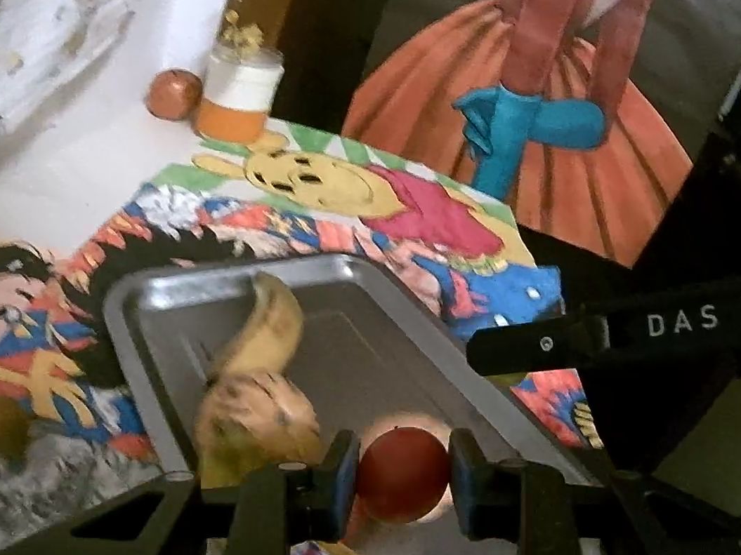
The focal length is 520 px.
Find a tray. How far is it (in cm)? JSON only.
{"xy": [376, 355], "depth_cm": 32.6}
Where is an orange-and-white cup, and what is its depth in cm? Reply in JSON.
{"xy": [239, 88], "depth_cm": 48.8}
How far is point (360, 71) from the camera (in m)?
0.774
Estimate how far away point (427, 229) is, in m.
0.493
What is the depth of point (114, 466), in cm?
19.9
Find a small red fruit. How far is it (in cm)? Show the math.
Position in the image: (403, 469)
Opposite edges: (398, 522), (408, 427)
Size in pixels = sqrt((408 - 398)**2 + (522 - 427)**2) = 96 px
Real size ~ 2.6 cm
Depth = focal length * real size / size in pixels = 520 * 2.6 / 96 = 14.1 cm
